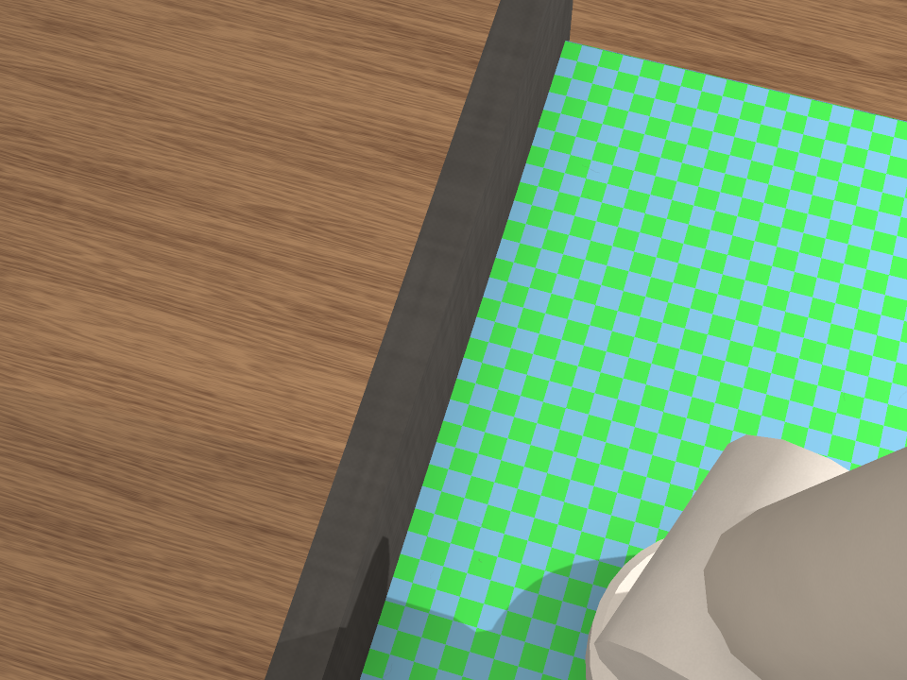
camera range to the surface at (376, 68) (cm)	181.8
the surface at (703, 592) depth from viewpoint (cm)	45.2
distance from the surface at (129, 337) to the surface at (742, 235) (cm)	112.9
the surface at (742, 235) z distance from camera (cm)	68.2
